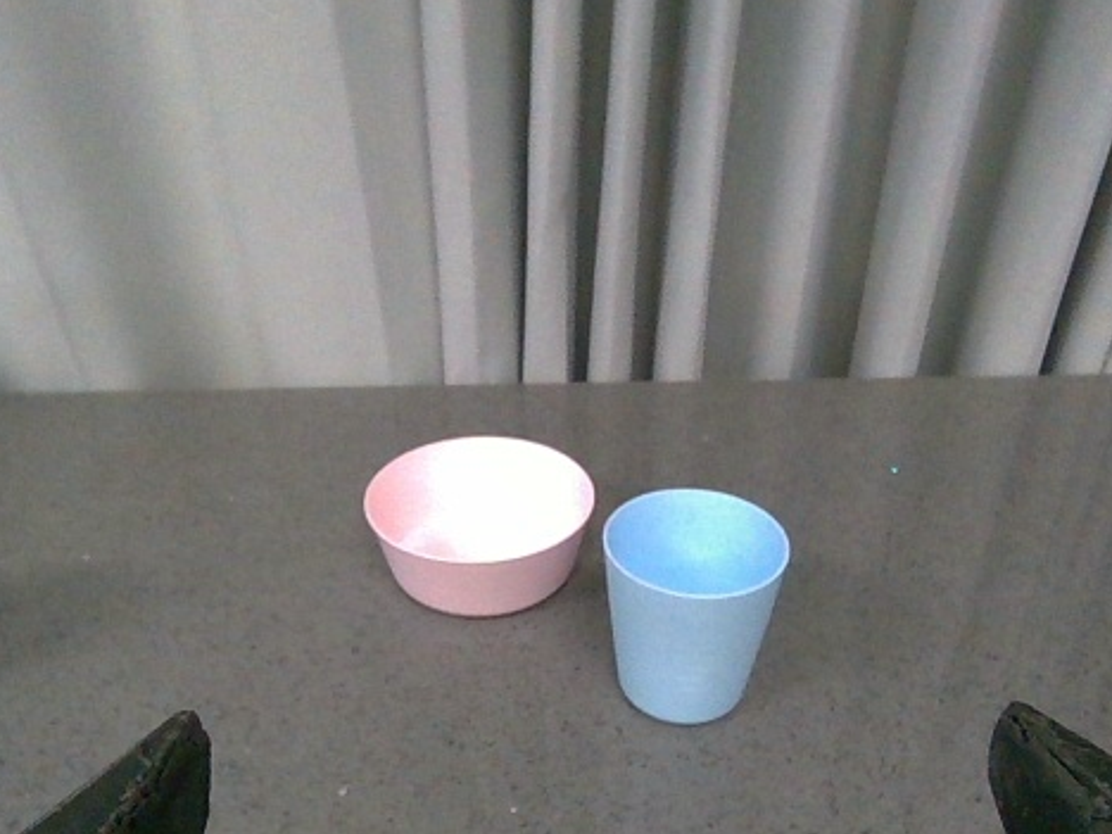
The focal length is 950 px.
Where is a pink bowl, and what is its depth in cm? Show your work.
Pixel: (478, 516)
Edge pixels: (371, 527), (583, 527)
Apparent size = 583 − 371 = 212 px
Real size ≈ 11.2 cm
Depth = focal length × real size / apparent size = 950 × 11.2 / 212 = 50.2 cm
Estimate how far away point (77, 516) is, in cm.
58.1
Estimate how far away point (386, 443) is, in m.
0.658
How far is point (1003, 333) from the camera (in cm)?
70.2
